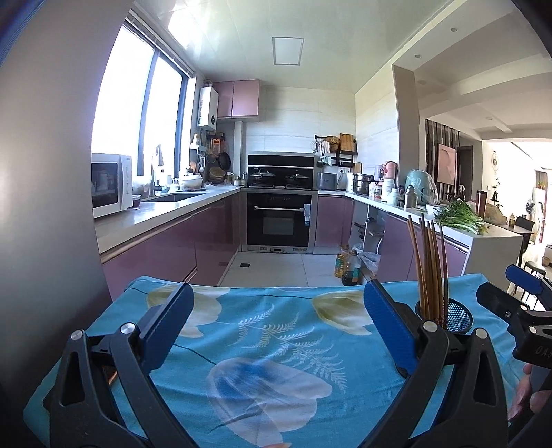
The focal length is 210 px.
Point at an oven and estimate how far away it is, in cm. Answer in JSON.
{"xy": [281, 220], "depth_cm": 251.3}
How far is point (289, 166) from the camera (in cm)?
269.8
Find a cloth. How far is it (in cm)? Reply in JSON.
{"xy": [262, 344], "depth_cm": 27.1}
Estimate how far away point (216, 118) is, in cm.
245.3
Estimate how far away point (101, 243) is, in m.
0.425
